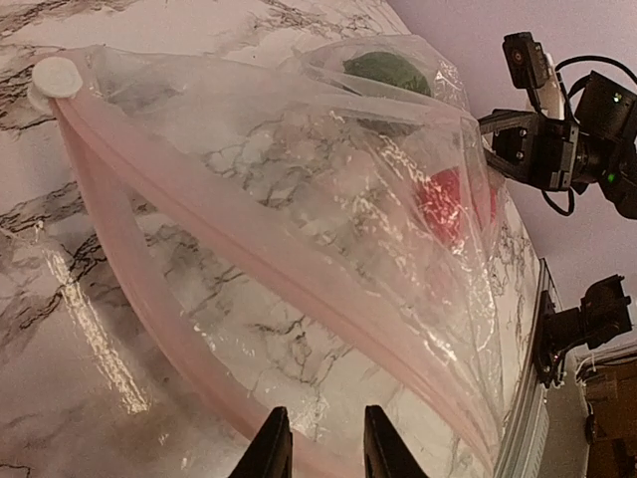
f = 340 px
delta depth point 573,424 vs point 599,150?
[A] 0.132 metres
[B] 0.213 metres
B
Give me the direct distance from point 579,87 to point 65,215.
[A] 0.252 metres
[B] 0.807 metres
[C] 1.444 metres
[D] 0.451 metres
D
how about point 457,66, is it farther than 0.2 metres from the camera
[A] No
[B] Yes
B
Say whether point 417,352 is located less than 0.5 metres from the camera that shot this.
[A] No
[B] Yes
B
Find the depth of point 65,215.
[A] 0.054 metres
[B] 0.215 metres
[C] 0.430 metres
[D] 0.107 metres
D
Point 579,87 — depth?
[A] 1.127 metres
[B] 0.269 metres
[C] 2.306 metres
[D] 0.551 metres
B
I'm wondering how far point 54,218 is from point 417,352.
[A] 0.427 metres
[B] 0.218 metres
B
